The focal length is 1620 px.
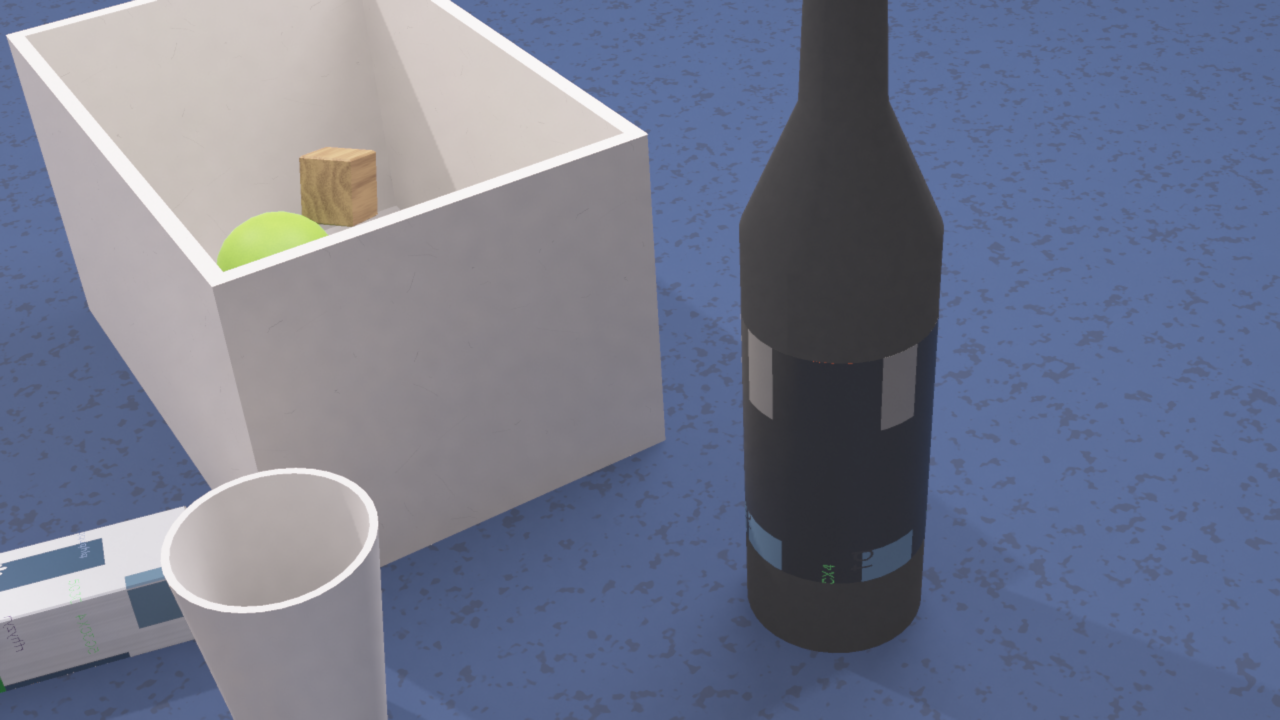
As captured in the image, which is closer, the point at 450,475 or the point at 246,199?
the point at 450,475

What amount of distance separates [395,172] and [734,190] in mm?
208

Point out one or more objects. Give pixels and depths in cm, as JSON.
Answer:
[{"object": "block", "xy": [338, 186], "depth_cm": 82.1}]

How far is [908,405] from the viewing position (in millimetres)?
615

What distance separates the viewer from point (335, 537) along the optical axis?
63.8 centimetres

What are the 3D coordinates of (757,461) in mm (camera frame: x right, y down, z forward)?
(47, 40, 645)

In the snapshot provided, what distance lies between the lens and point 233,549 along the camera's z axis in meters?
0.633

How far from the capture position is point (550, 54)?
1.180 meters

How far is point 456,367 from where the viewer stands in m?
0.708

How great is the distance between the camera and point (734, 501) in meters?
0.763

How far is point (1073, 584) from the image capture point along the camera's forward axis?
2.314 feet

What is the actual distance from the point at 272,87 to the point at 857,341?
46.6 centimetres

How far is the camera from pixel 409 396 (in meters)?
0.702

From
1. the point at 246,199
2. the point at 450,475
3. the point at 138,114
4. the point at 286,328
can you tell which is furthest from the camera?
the point at 246,199

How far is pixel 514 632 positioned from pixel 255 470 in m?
0.131

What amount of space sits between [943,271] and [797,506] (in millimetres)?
316

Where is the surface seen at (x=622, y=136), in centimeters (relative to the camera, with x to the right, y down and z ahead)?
(-0.8, -9.7, 70.5)

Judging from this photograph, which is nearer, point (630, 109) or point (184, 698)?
point (184, 698)
